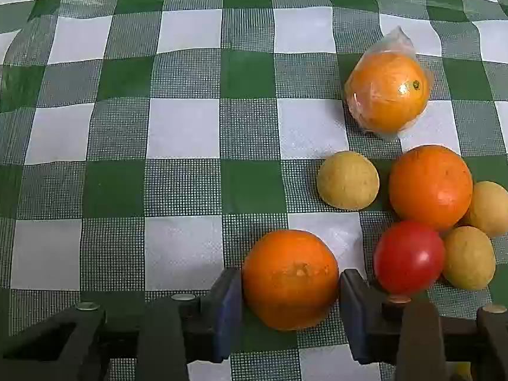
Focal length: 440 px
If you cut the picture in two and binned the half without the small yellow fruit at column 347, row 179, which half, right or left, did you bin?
left

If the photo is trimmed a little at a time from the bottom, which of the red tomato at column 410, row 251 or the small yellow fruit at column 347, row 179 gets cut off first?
the red tomato

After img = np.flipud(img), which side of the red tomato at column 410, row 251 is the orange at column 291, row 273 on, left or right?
left

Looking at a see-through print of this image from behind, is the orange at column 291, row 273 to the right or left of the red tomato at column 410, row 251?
right

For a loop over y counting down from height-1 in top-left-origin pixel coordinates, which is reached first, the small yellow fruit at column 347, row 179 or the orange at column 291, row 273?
the orange

